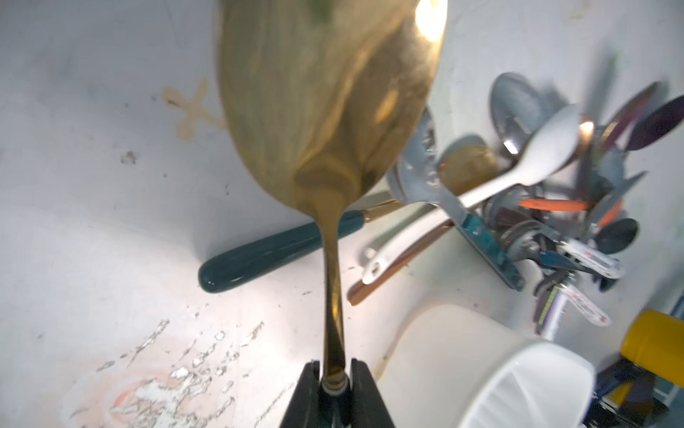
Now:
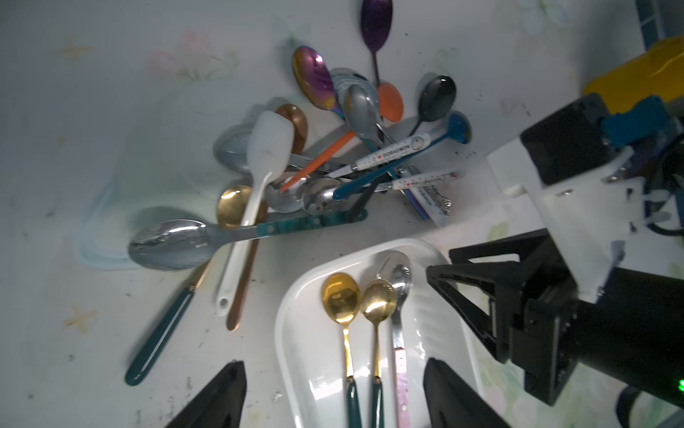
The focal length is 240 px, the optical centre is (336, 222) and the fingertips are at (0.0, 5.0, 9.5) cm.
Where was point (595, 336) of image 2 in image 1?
out of view
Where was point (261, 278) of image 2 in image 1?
[414, 268]
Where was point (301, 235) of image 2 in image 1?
[472, 257]
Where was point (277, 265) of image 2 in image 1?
[435, 268]
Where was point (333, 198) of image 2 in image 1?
[537, 257]
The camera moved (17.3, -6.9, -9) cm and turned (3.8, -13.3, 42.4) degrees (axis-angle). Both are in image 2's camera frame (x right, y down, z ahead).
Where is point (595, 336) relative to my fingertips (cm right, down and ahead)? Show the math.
In image 1: out of view, so can't triangulate
Estimated depth ≈ 12.4 cm
Right of the camera ≈ 13.5 cm
Down from the camera ≈ 5.5 cm
From the fingertips = (right, down, depth) - fingertips = (13.5, 5.5, 12.4) - (0.0, 5.0, 9.5) = (13.5, 0.5, 2.9) cm
Between the fingers? no
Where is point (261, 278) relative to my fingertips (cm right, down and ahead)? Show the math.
In image 1: (414, 268)
Lens distortion: small
Without the rotation = (414, 268) rotated by (-3.8, 13.3, -42.4) degrees = (496, 195)
Shift in x = 496 - 261 = 235 px
Pixels from centre = 496 - 336 = 160 px
Depth = (focal length · move right - pixels from centre · move ahead) / shift = (240 · 17.3 - 160 · (-9)) / 235 = (4152 - (-1440)) / 235 = 5592 / 235 = 23.8 cm
Right of the camera ≈ -7.5 cm
Down from the camera ≈ 5.1 cm
From the fingertips = (right, down, depth) - fingertips = (-7.5, 5.1, 23.8) - (0.0, 5.0, 9.5) = (-7.5, 0.1, 14.3) cm
Between the fingers? no
